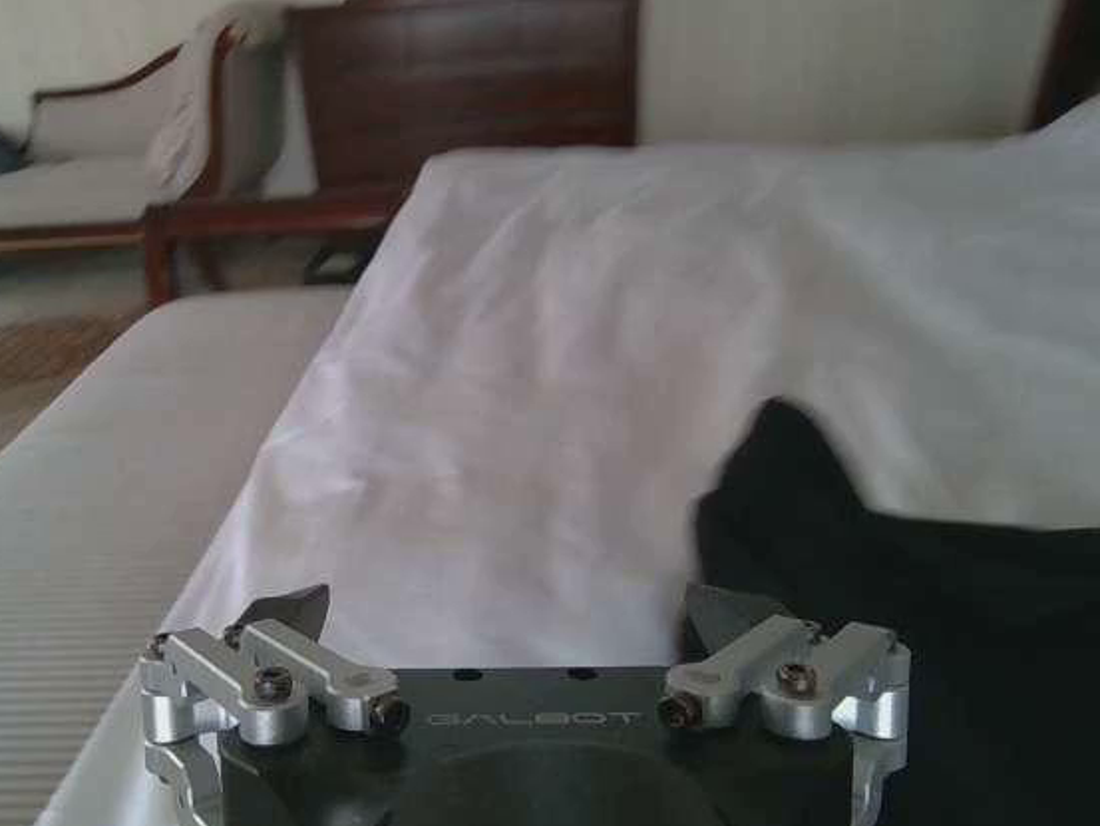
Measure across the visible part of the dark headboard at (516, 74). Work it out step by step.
Real span ≈ 108.9 cm
Endpoints: (305, 91), (634, 66)
Apparent span = √((634 − 305)² + (91 − 66)²) = 330 px
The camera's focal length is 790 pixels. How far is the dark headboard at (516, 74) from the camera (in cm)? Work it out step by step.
Depth = focal length × real span ÷ apparent span = 790 × 108.9 ÷ 330 = 260.7 cm
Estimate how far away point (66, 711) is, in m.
0.58
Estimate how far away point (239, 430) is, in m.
0.93
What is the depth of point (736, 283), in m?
0.70
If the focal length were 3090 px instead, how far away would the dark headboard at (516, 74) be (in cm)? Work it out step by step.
Depth = focal length × real span ÷ apparent span = 3090 × 108.9 ÷ 330 = 1019.7 cm
